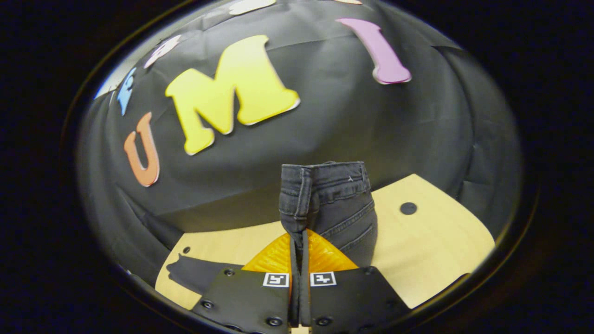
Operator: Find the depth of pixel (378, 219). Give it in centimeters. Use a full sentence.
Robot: The z-distance from the camera to pixel (378, 219) is 36 centimeters.
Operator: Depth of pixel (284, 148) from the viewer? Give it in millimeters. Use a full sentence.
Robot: Pixel (284, 148) has a depth from the camera of 398 millimeters.
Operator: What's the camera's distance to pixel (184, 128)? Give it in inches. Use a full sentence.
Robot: Seen from the camera, pixel (184, 128) lies at a depth of 14 inches.
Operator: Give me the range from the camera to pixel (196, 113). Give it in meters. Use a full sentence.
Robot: The camera sees pixel (196, 113) at a depth of 0.34 meters.
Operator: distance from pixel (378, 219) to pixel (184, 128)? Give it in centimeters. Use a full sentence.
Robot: distance from pixel (378, 219) to pixel (184, 128) is roughly 67 centimeters
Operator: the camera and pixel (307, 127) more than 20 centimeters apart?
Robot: Yes.
